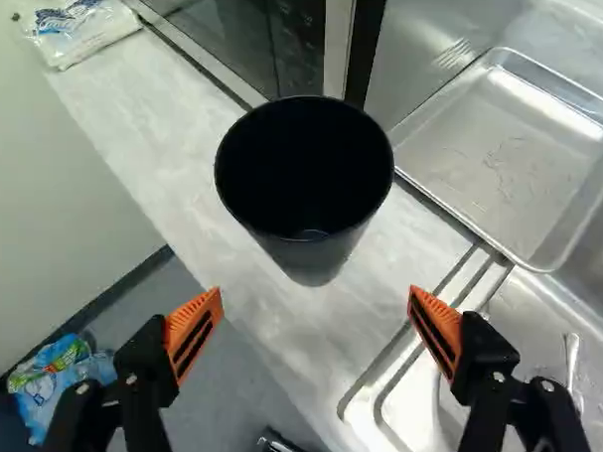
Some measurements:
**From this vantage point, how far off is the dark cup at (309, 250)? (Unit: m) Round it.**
Depth: 0.12 metres.

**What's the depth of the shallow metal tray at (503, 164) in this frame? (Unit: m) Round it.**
Roughly 0.31 metres.

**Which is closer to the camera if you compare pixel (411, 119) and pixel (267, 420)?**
Pixel (411, 119) is nearer the lens.

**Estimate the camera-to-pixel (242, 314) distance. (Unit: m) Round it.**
Depth: 0.26 metres.

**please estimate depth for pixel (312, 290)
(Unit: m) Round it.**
Roughly 0.26 metres.

